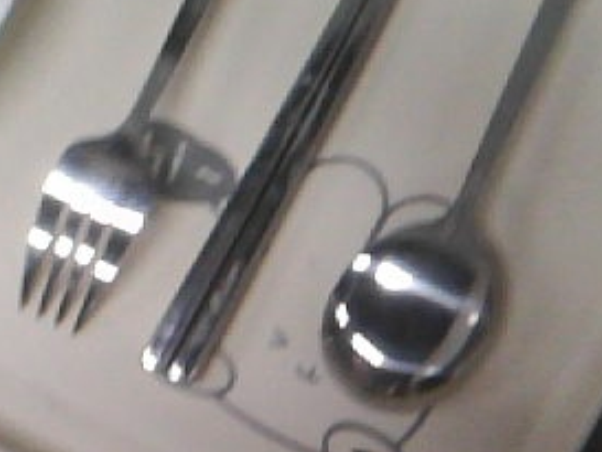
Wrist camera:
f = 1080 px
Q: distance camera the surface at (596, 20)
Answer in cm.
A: Approximately 26.8 cm.
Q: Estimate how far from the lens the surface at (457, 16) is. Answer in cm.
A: Looks like 26.8 cm.
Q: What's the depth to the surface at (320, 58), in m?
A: That's 0.264 m.
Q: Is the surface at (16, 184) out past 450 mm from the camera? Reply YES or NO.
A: NO
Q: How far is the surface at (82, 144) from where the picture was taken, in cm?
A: 26.3 cm from the camera.
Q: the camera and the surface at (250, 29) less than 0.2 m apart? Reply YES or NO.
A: NO
